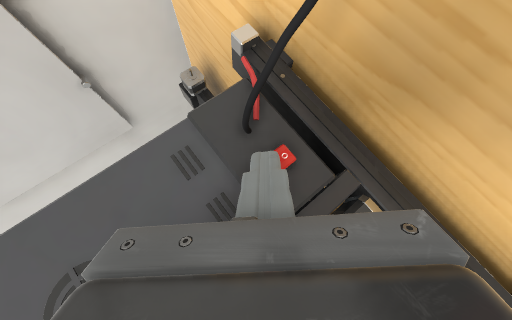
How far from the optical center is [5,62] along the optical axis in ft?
1.190

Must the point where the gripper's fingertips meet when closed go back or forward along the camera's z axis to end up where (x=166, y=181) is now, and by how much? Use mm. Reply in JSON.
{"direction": "forward", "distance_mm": 22}

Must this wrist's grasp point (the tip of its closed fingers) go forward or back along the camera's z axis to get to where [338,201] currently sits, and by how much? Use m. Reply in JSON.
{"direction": "forward", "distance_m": 0.030}

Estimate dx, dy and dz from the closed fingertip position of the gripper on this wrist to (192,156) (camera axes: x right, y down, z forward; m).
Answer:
(-0.065, -0.005, 0.029)

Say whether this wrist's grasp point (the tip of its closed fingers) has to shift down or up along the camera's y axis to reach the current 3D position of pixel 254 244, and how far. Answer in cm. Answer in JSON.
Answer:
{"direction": "down", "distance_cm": 2.4}

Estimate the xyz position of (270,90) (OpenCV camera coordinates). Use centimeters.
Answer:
(1.6, -7.6, 23.2)

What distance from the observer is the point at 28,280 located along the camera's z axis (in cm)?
15.8

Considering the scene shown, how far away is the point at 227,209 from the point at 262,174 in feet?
0.225

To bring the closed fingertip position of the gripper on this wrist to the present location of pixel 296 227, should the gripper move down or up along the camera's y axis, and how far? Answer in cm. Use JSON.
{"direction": "down", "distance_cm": 2.0}

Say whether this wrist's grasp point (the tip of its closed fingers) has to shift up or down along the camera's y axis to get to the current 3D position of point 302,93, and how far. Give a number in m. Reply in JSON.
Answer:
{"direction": "up", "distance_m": 0.072}

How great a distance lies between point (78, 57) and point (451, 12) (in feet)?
1.970

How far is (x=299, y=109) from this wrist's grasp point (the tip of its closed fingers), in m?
0.086

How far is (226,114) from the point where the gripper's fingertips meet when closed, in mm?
72

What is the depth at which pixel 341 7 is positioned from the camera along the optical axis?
6.37 inches

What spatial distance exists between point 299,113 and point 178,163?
0.418 feet

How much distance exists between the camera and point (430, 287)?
0.049 metres

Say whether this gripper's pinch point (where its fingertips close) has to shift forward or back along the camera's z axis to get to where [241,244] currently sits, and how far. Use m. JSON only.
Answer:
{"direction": "back", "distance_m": 0.096}

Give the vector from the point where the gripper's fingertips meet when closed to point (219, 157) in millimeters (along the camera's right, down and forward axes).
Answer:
(-41, -5, 32)

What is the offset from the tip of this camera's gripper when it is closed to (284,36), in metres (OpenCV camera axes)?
(0.010, -0.079, -0.032)

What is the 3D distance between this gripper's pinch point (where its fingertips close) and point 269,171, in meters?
0.034
